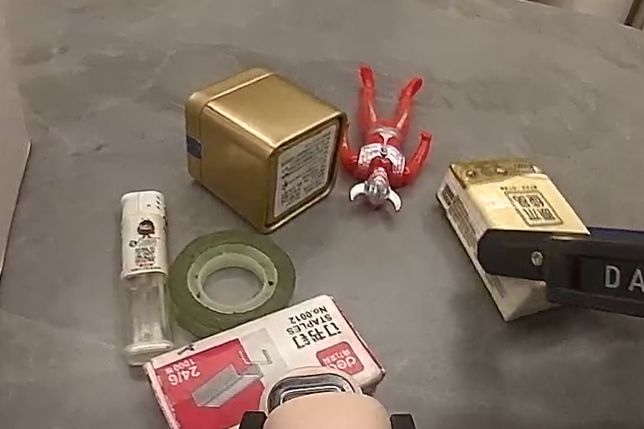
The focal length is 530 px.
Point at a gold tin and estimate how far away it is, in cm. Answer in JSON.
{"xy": [261, 141], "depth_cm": 19.2}
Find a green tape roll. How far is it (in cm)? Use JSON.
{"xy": [247, 250], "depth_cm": 20.7}
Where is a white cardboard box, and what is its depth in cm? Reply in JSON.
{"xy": [208, 382], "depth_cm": 16.2}
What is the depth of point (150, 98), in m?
0.280
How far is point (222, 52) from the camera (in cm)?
32.1
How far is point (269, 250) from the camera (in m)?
0.206
